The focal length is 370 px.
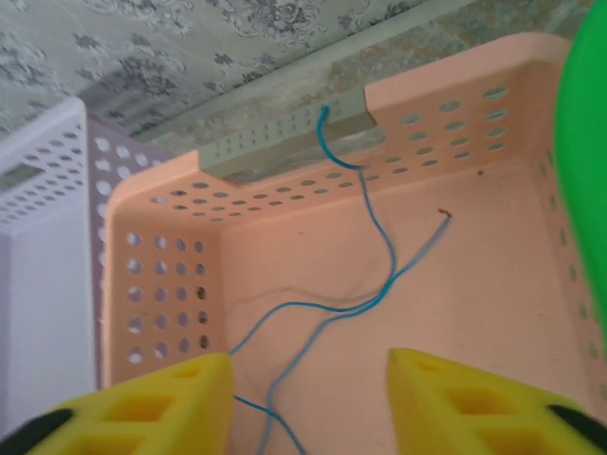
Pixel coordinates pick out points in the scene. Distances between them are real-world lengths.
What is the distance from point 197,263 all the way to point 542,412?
20.4cm

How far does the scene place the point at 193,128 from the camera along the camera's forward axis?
0.956 feet

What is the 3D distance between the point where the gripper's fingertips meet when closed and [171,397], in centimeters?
3.6

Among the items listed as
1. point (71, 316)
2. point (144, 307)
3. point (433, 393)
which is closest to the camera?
point (433, 393)

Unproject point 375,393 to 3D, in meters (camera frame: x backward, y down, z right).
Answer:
(-0.195, 0.088, 0.037)

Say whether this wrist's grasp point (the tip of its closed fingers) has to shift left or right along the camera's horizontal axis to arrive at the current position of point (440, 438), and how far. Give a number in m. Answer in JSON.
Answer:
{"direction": "right", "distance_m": 0.021}

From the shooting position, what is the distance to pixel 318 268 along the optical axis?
0.219m

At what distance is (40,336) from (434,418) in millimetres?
388

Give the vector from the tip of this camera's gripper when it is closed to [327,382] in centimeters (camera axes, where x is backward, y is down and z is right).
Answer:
(-11.4, 5.1, 1.2)

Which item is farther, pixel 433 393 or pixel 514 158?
pixel 514 158

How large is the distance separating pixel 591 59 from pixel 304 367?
18.8cm

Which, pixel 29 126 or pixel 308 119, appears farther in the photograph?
pixel 29 126

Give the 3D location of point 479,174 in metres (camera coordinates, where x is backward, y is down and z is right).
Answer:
(-0.185, -0.027, 0.088)

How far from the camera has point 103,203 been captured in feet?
0.693

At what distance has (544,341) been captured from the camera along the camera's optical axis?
0.537 ft

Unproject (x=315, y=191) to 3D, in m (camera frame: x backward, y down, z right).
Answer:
(-0.202, -0.020, 0.006)

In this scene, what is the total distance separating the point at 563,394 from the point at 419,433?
0.129 m

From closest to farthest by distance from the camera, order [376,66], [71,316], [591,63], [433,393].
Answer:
1. [433,393]
2. [591,63]
3. [376,66]
4. [71,316]

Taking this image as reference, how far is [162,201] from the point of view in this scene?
19.6 centimetres

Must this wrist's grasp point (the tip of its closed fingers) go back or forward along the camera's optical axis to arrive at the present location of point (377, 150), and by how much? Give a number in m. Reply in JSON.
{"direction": "forward", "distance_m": 0.070}

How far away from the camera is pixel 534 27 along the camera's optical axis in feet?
0.620

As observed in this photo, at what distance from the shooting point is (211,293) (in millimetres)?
238

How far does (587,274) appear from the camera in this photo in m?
0.089

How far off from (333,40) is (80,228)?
268 mm

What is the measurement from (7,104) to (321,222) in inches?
10.33

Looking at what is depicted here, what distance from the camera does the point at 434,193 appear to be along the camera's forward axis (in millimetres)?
195

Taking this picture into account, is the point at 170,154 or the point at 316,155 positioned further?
the point at 170,154
